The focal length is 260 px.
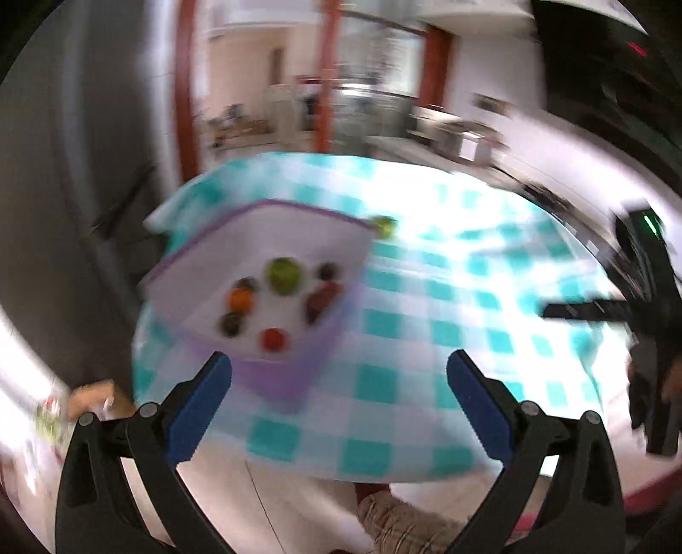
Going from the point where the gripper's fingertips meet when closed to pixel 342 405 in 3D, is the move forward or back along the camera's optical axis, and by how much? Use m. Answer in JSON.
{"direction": "forward", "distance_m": 0.187}

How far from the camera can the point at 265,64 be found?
150.40 inches

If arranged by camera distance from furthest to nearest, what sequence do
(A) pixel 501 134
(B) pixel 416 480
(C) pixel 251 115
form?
(C) pixel 251 115 → (A) pixel 501 134 → (B) pixel 416 480

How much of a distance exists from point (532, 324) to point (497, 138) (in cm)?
98.7

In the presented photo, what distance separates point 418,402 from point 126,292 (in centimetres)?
71.4

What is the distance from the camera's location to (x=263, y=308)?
0.43 meters

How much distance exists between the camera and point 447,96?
1318 millimetres

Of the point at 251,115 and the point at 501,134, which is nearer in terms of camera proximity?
the point at 501,134

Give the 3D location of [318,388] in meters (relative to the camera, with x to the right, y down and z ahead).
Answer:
(-0.029, 0.145, 0.335)

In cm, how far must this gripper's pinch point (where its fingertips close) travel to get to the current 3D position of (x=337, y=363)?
25.1

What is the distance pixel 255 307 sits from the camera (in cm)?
43.4

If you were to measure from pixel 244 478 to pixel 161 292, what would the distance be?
0.81m

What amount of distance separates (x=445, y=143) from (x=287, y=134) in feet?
5.63

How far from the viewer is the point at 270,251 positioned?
21.72 inches

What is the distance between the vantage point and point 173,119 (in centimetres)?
84.9

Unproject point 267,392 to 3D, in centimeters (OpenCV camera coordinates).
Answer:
(-8.7, 13.4, 28.8)

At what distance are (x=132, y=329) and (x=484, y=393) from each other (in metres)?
0.86

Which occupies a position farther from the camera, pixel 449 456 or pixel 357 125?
pixel 357 125

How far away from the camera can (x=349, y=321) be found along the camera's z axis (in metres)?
0.43

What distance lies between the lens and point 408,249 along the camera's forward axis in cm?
61.7

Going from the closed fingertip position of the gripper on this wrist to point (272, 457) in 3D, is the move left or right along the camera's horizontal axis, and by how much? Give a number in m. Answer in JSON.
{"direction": "left", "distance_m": 0.081}

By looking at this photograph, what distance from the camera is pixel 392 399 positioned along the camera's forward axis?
1.080ft

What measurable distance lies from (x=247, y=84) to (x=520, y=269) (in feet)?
18.86

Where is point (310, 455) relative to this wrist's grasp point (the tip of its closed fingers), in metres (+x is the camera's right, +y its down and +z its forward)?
(-0.035, 0.173, 0.133)

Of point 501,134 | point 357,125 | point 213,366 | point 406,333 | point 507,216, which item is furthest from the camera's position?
point 357,125

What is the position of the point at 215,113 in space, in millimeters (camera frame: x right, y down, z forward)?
(-2497, -3376, 4071)
